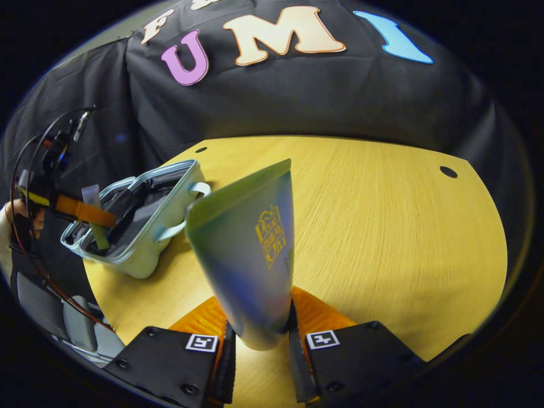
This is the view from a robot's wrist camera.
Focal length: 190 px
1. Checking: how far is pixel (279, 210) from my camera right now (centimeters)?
Its depth is about 8 cm.
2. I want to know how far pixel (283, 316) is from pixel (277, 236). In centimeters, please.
Around 6 cm, point to point.
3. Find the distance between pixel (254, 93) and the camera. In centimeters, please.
Close to 52 cm.
